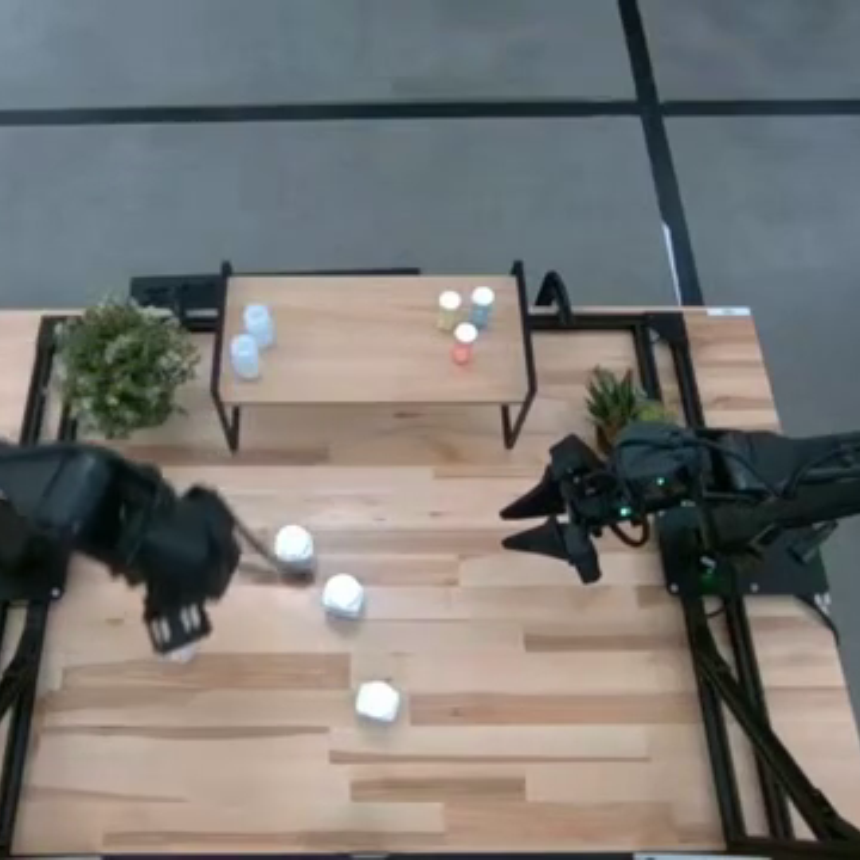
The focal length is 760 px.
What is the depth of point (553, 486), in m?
0.866
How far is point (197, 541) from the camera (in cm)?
59.5
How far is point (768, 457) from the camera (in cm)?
74.6
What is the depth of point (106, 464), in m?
0.574
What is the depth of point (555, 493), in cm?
87.1
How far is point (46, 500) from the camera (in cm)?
56.2
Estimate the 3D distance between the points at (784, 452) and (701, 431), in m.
0.078
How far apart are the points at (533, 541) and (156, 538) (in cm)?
41.7
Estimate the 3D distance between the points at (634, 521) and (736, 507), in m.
0.101
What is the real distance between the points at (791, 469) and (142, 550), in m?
0.611
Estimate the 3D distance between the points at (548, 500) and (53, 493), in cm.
54.6
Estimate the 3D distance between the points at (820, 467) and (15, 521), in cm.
86.5
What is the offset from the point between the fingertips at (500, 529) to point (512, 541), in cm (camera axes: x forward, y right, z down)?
-3.4, 0.6, 0.9
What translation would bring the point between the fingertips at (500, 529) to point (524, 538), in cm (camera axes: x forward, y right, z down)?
-4.4, 1.7, 0.5
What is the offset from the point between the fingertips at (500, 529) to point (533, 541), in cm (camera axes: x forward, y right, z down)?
-4.6, 2.7, 0.7
